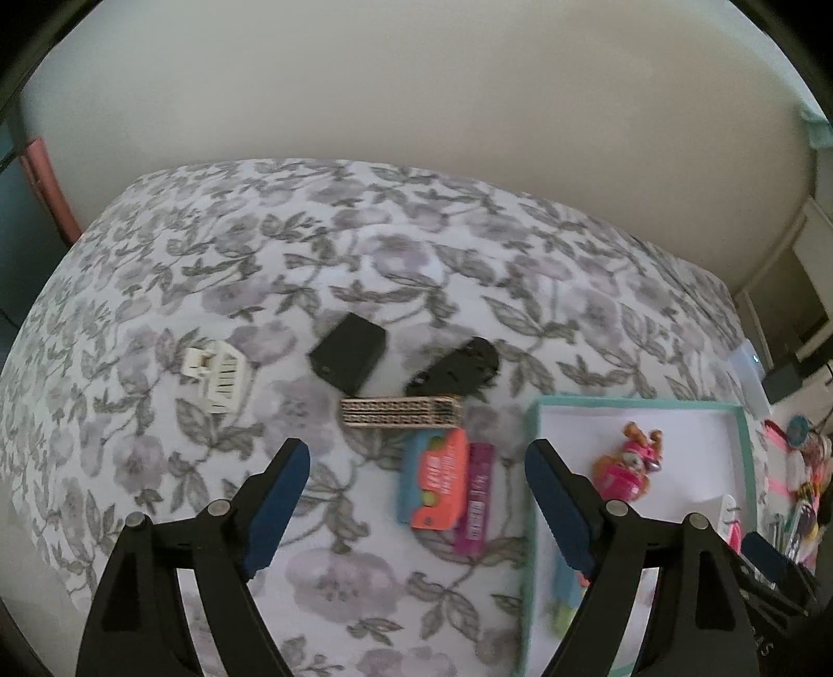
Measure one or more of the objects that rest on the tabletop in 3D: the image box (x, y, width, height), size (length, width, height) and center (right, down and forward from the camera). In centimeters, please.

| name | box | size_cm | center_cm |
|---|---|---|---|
| brown patterned bar | [341, 396, 121, 33] | [7.7, 1.7, 4.1] | [-1.2, 5.1, 20.5] |
| white plastic object | [181, 341, 68, 73] | [5.0, 4.1, 4.3] | [-15.3, 2.9, 21.0] |

